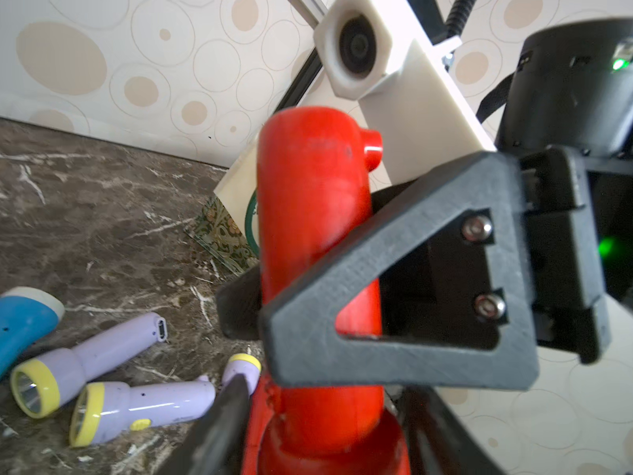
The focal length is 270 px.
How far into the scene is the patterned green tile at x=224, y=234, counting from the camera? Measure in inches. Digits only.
19.3

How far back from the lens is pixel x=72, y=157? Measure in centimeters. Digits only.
44.2

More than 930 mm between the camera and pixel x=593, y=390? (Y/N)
N.

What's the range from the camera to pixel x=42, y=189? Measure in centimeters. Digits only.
37.7

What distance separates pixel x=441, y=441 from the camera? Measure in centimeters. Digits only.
6.5

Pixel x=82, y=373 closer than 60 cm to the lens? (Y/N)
Y.

